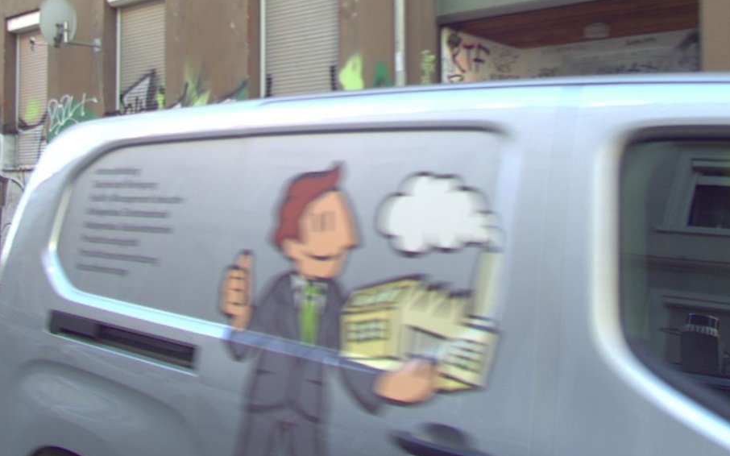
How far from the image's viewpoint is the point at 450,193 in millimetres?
1728

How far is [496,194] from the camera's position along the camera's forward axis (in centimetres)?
164

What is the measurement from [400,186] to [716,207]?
0.70 metres

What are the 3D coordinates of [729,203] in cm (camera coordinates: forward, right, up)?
(138, 60, 4)

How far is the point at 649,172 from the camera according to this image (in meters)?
1.34

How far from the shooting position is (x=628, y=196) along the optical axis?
1.44m

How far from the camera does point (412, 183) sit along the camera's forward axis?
1.71 metres

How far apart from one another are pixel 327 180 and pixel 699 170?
76 cm

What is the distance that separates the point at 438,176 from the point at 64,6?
8.56m

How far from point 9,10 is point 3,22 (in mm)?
242

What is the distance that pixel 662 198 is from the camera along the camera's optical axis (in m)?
1.44

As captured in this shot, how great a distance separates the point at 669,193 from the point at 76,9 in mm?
9480

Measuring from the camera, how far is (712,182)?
1.43 meters

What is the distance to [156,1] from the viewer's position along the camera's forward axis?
29.3 feet

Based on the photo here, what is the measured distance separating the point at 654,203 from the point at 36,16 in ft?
34.2

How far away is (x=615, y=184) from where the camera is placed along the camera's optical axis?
56.5 inches

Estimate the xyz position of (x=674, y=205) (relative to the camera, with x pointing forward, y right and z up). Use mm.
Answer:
(1442, 531, 40)

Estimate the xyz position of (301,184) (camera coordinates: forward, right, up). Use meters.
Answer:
(1.85, -0.15, 0.10)
